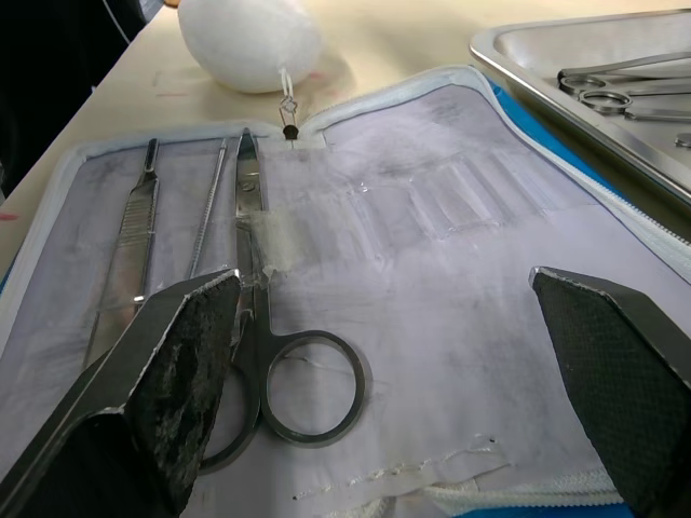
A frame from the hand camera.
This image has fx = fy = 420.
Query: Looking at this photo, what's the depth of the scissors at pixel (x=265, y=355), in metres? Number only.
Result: 0.097
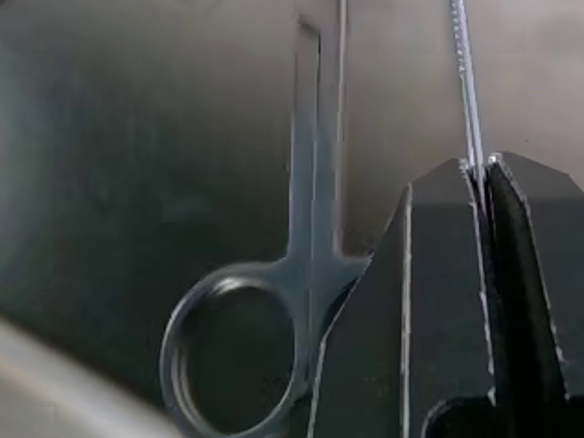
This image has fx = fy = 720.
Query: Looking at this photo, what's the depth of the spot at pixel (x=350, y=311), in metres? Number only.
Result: 0.069
